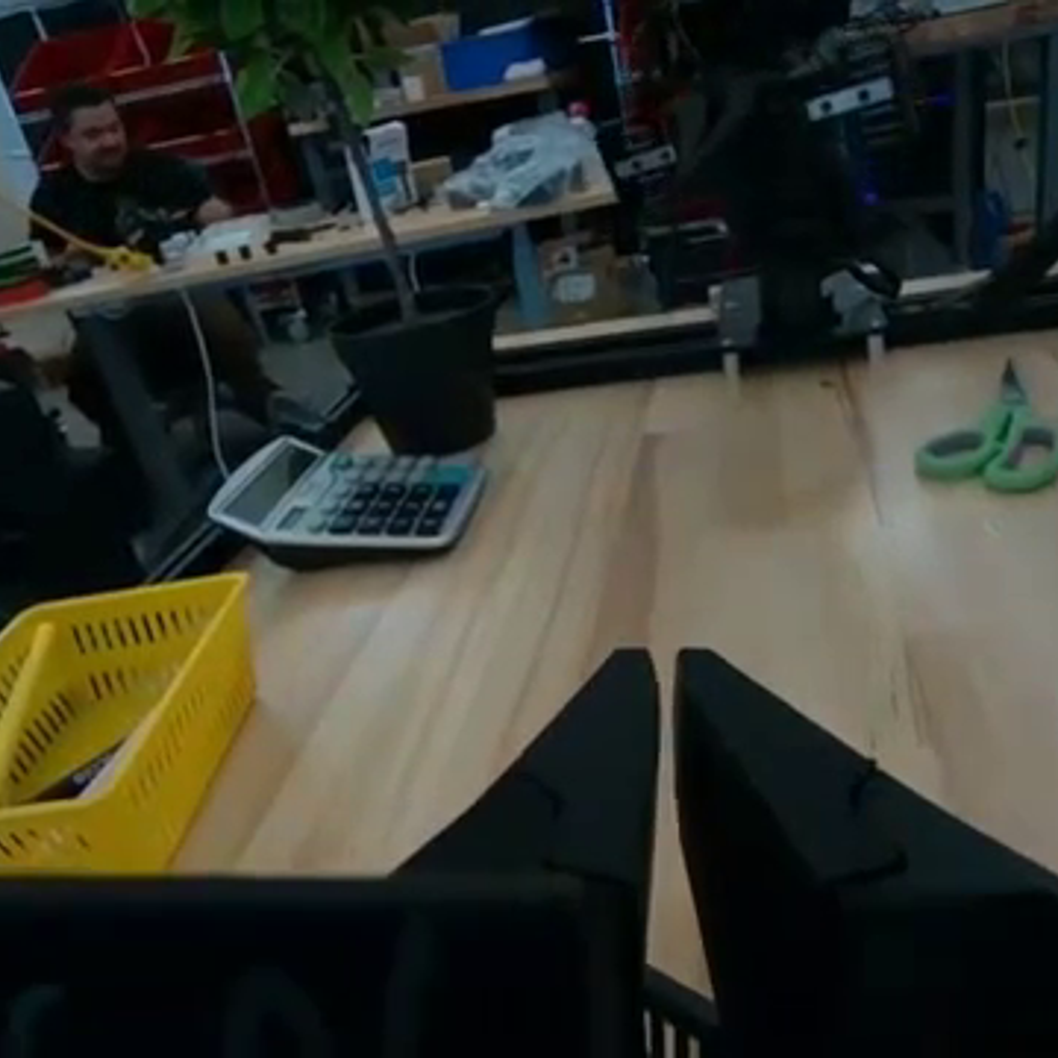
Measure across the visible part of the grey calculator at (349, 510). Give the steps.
Physical size ≈ 15.0 cm
Edges: (217, 495), (465, 524)
Size in pixels = √((465 − 217)² + (524 − 495)²) = 250 px
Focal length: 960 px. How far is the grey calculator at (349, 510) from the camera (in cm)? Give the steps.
Distance = focal length × physical size / size in pixels = 960 × 15.0 / 250 = 57.6 cm
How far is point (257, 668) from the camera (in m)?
0.472
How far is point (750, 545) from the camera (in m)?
0.493
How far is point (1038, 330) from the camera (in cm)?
70.4
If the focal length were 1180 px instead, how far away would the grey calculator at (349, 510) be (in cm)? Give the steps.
Distance = focal length × physical size / size in pixels = 1180 × 15.0 / 250 = 70.8 cm
